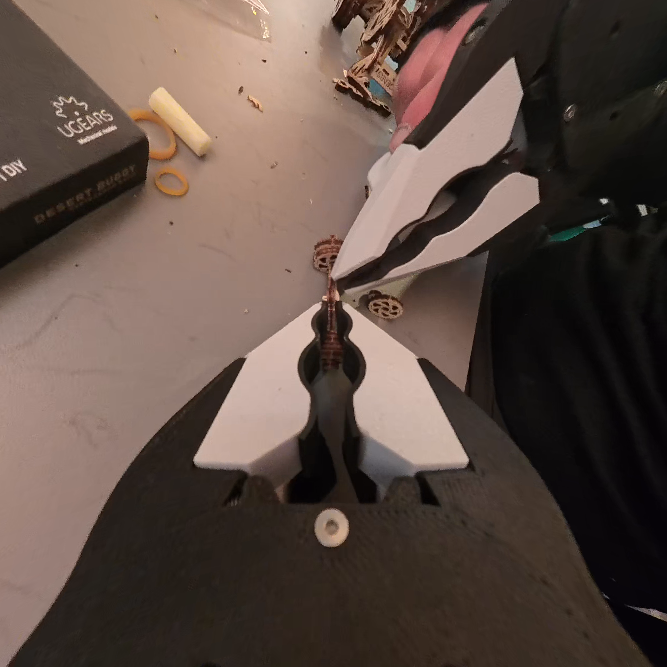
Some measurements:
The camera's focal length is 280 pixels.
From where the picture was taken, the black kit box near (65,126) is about 86 mm away.
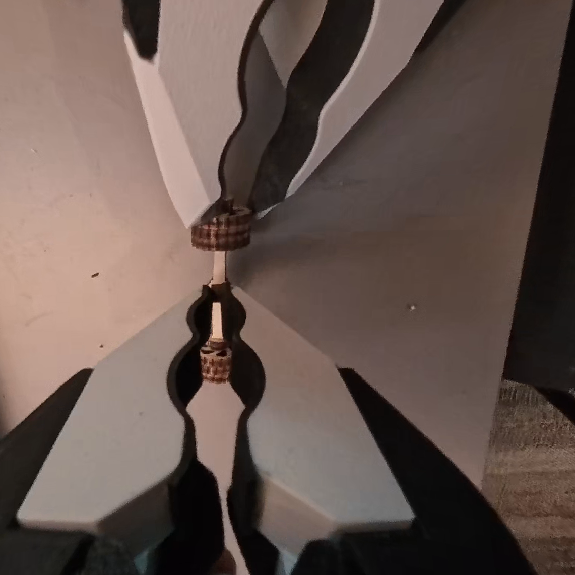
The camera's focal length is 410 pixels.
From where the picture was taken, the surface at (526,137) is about 161 mm away.
